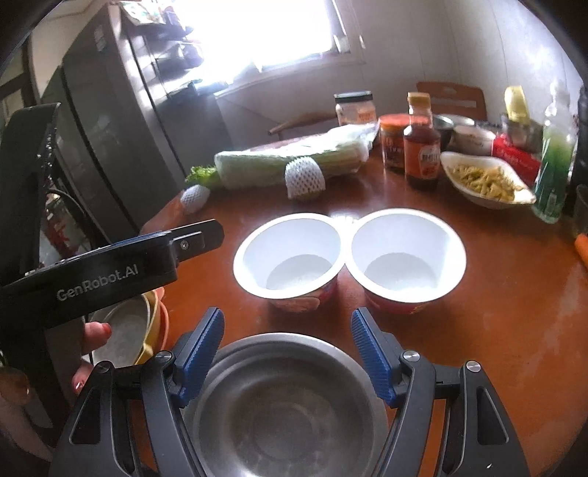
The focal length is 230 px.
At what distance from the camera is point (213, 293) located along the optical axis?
0.880 ft

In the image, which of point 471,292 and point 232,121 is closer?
point 471,292

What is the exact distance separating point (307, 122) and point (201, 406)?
4.350 ft

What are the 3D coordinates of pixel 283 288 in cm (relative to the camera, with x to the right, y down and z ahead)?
(-0.7, 4.1, 24.7)

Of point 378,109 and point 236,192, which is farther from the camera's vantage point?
point 378,109

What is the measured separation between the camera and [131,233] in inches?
45.35

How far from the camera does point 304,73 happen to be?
0.996 m

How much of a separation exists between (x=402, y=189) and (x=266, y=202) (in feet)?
0.766

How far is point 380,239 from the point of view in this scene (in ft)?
0.719

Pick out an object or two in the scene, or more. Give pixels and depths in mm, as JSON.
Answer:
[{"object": "steel bowl", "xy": [287, 407], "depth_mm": 149}, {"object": "paper bowls", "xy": [290, 253], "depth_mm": 262}]

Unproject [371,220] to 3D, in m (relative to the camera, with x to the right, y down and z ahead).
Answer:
(0.078, -0.029, 0.208)

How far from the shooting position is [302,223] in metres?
0.240

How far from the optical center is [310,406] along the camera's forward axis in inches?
5.73

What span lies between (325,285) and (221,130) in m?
1.333

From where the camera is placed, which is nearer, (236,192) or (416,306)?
(416,306)

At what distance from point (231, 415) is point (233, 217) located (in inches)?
12.44

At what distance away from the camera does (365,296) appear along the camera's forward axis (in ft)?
0.691

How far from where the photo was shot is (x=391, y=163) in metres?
0.368
